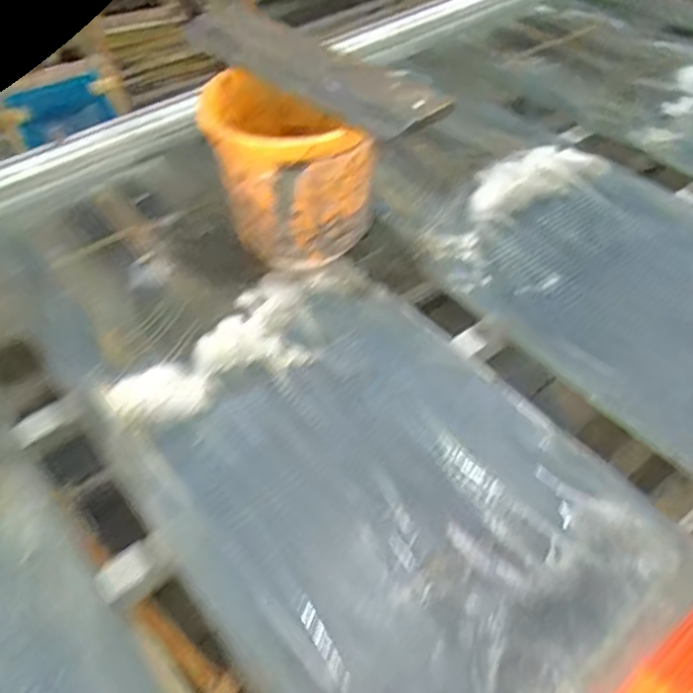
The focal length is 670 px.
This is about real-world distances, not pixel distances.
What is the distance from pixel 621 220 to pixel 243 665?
2.699 feet

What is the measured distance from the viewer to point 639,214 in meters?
1.03

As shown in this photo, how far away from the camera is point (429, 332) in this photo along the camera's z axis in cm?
88.5

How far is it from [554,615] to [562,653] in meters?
0.04

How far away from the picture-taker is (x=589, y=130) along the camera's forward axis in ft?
3.99

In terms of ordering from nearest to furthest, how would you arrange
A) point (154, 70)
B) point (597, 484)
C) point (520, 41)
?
point (597, 484)
point (520, 41)
point (154, 70)

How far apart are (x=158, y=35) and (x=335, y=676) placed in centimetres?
207.3

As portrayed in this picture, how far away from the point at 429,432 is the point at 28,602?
459 mm

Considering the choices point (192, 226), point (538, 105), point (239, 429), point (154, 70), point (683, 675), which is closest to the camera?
point (239, 429)

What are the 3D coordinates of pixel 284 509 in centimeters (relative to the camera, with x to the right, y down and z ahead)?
(-6.8, 17.9, 73.2)

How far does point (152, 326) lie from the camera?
0.94 metres

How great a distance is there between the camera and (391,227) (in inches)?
42.73

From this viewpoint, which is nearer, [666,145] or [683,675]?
[683,675]

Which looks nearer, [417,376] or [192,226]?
[417,376]

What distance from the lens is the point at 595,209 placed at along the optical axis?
41.38 inches

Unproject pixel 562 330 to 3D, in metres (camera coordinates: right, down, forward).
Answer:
(0.282, -0.021, 0.872)

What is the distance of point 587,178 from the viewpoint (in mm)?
1096

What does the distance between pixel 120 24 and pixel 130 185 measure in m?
1.24

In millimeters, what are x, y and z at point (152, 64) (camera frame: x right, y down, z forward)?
(-629, -914, 2161)

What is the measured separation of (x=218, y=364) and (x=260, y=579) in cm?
29.4

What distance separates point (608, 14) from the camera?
1486 mm

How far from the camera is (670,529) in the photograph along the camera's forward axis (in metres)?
0.69
